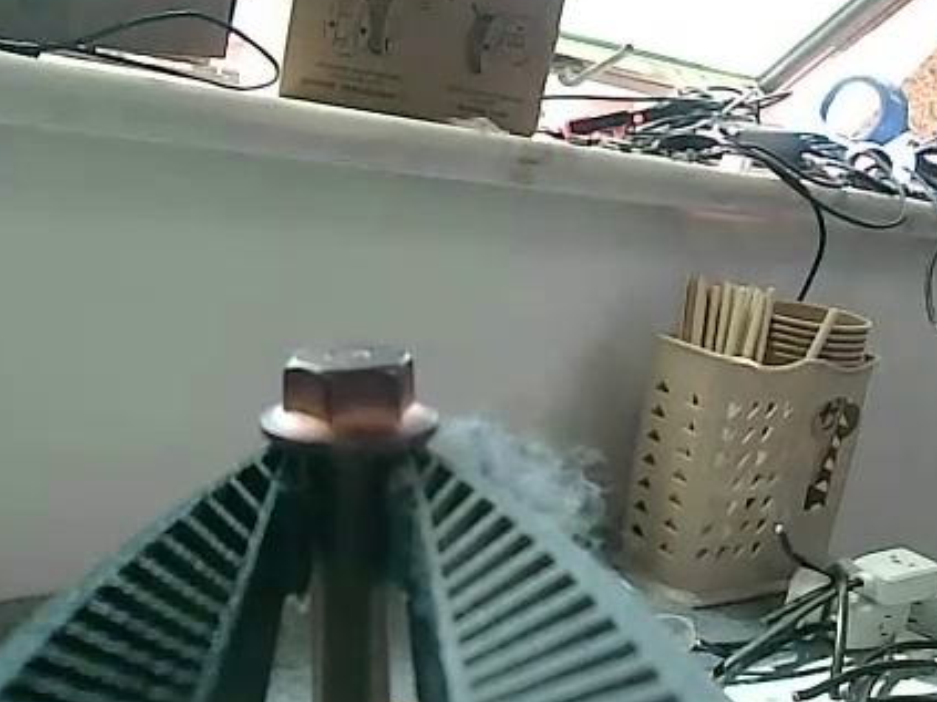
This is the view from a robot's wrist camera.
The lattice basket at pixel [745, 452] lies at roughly 61.7cm from the camera.
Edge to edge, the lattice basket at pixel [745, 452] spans 14.6cm.
